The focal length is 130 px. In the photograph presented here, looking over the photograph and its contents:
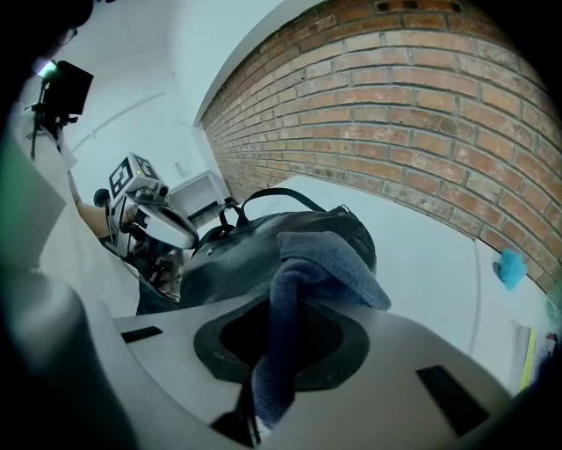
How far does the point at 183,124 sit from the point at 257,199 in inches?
85.40

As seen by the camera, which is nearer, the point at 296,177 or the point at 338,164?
the point at 338,164

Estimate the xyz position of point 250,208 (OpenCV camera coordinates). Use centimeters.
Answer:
(-13.1, -6.4, 51.2)

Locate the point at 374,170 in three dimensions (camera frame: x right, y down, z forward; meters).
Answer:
(0.317, -0.189, 0.390)

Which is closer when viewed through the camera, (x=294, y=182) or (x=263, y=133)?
(x=294, y=182)

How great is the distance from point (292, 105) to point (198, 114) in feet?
4.790

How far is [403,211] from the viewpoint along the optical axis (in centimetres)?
34.5

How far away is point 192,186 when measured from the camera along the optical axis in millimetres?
1971

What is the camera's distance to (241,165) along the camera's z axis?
1234 mm

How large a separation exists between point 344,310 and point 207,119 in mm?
2126

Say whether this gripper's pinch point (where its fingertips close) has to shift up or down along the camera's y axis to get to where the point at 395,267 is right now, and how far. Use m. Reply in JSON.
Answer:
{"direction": "down", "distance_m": 0.038}

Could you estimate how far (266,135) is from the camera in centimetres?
71.6

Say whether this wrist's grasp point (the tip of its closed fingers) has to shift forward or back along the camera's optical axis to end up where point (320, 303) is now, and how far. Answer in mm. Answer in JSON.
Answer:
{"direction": "back", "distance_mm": 26}

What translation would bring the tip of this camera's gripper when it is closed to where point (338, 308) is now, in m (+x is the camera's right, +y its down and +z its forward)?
(0.041, -0.001, -0.036)

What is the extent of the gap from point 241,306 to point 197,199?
2631 millimetres

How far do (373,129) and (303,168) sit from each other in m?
0.382

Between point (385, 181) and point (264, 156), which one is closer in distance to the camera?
point (385, 181)

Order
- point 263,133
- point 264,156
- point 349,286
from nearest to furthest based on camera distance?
point 349,286, point 263,133, point 264,156

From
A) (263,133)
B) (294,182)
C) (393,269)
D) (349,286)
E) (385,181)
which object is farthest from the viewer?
(263,133)

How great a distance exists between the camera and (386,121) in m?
0.270

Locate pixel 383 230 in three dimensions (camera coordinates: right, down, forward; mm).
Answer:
(270, 16, 309)

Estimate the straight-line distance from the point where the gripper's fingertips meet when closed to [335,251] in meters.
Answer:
0.059

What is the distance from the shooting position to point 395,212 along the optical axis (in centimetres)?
35.0

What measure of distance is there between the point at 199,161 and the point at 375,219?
2.410 m

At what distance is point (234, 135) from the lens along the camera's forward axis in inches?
40.20

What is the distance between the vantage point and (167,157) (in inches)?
58.52

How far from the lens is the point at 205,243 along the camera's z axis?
0.285 metres
